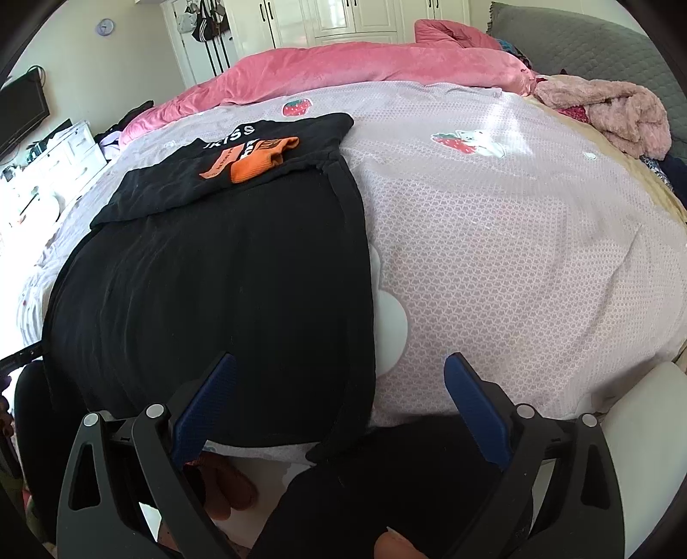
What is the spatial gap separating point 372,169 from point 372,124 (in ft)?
0.57

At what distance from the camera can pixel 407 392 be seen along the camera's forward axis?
13.0cm

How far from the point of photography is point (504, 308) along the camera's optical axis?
12.9 cm

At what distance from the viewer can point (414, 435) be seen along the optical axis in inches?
4.89

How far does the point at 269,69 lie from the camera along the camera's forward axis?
1.568 ft

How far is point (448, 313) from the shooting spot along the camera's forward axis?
0.445 feet

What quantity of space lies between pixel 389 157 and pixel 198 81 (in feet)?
12.19

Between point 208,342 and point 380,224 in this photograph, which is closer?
point 208,342

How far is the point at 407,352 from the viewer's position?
0.13m

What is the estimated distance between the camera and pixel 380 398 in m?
0.13

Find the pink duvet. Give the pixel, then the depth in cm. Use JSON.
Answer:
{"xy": [364, 69], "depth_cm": 43.0}

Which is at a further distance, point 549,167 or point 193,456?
point 549,167

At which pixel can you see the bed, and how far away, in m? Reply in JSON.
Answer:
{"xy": [515, 258], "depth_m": 0.140}

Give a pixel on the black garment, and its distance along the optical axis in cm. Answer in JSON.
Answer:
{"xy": [215, 280], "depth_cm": 16.4}

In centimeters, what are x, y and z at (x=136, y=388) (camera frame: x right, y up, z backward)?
(-15.6, -8.0, -14.4)

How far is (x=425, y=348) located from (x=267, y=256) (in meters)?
0.11

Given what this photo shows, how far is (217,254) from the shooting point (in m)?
0.18

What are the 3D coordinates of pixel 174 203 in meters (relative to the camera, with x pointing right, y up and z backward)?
(-0.181, 0.086, -0.237)

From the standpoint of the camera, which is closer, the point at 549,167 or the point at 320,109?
the point at 549,167

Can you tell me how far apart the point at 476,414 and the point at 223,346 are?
132mm
